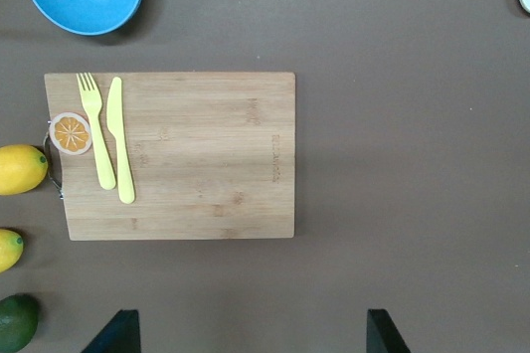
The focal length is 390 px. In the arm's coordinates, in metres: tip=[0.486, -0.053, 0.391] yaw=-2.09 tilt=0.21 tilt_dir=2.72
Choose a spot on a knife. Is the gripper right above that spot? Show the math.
Knife: pixel (114, 97)
Going straight down, the gripper lands at: (264, 137)
Error right in the picture ≈ -0.197 m
Error up in the picture ≈ 0.058 m
Picture right, in the arm's axes = (cos(yaw), sin(yaw)) = (cos(-2.09), sin(-2.09)) = (-0.496, -0.868)
Picture up, in the arm's axes = (-sin(yaw), cos(yaw)) = (0.868, -0.496)
Move = error right × picture right + error up × picture up = -0.197 × (-0.496, -0.868) + 0.058 × (0.868, -0.496) = (0.148, 0.142) m
Target = tip + move = (0.486, -0.053) + (0.148, 0.142) = (0.634, 0.089) m
Distance to move = √(0.148² + 0.142²) = 0.205 m
Lined up (within 0.02 m)? 0.205 ≥ 0.02, so no
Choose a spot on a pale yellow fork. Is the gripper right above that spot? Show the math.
Pale yellow fork: pixel (90, 95)
Going straight down, the gripper lands at: (264, 137)
Error right in the picture ≈ -0.226 m
Error up in the picture ≈ 0.061 m
Picture right, in the arm's axes = (cos(yaw), sin(yaw)) = (cos(-2.09), sin(-2.09)) = (-0.496, -0.868)
Picture up, in the arm's axes = (-sin(yaw), cos(yaw)) = (0.868, -0.496)
Move = error right × picture right + error up × picture up = -0.226 × (-0.496, -0.868) + 0.061 × (0.868, -0.496) = (0.165, 0.166) m
Target = tip + move = (0.486, -0.053) + (0.165, 0.166) = (0.651, 0.113) m
Distance to move = √(0.165² + 0.166²) = 0.234 m
Lined up (within 0.02 m)? 0.234 ≥ 0.02, so no
